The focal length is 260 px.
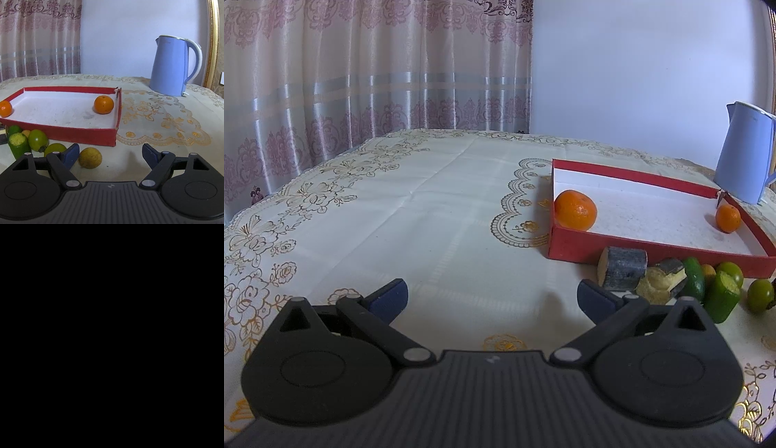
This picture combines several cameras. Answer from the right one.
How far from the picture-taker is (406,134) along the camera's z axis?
2.003 feet

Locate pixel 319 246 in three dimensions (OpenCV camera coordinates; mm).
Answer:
(-175, 29, 216)

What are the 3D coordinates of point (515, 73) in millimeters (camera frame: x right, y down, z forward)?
(116, -757, 1187)

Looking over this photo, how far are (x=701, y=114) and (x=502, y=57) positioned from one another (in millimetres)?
982

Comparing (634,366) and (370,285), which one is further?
(370,285)

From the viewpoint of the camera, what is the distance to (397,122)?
0.807m

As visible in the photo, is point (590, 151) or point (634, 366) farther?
point (590, 151)

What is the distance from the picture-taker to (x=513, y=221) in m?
0.277

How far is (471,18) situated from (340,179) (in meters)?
0.875

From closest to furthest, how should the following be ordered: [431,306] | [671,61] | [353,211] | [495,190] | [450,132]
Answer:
[431,306] < [353,211] < [495,190] < [450,132] < [671,61]

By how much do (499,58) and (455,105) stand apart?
393 millimetres

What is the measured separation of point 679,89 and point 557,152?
0.865 metres

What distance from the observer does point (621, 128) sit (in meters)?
1.064

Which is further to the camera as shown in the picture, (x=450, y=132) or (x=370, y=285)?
(x=450, y=132)

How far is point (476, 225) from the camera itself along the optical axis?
268 mm

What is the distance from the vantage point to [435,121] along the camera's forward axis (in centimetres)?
96.1

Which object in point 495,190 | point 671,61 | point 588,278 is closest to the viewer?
point 588,278

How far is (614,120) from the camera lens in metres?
1.065

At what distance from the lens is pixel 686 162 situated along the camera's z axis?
58.9cm

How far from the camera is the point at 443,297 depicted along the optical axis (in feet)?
0.587

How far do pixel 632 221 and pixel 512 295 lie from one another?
0.619 feet

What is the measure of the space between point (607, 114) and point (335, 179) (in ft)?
3.809

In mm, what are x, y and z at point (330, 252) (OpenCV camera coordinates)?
(-157, 32, 212)
